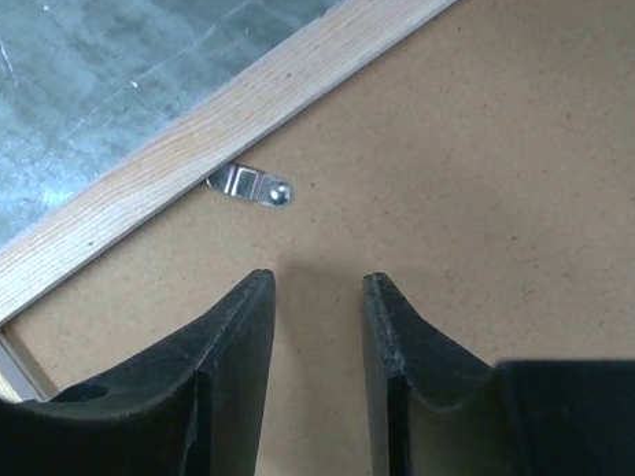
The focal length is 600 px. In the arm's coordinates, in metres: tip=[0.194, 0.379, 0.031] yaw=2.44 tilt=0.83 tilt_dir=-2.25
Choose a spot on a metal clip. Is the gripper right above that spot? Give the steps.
Metal clip: at (243, 183)
Spot straight below the gripper: (320, 280)
Offset right in the picture ≈ -0.019 m
Offset up in the picture ≈ 0.026 m
Picture right, in the arm's axes = (cos(yaw), sin(yaw)) = (cos(2.44), sin(2.44)) = (-0.764, 0.645)
Picture up, in the arm's axes = (-sin(yaw), cos(yaw)) = (-0.645, -0.764)
Move = offset right × picture right + offset up × picture up = -0.019 × (-0.764, 0.645) + 0.026 × (-0.645, -0.764) = (-0.002, -0.032) m
Target = tip + move = (0.194, 0.379) + (-0.002, -0.032) = (0.192, 0.347) m
Distance to move = √((-0.002)² + (-0.032)²) = 0.032 m
Lined up (within 0.02 m)? 0.032 ≥ 0.02, so no
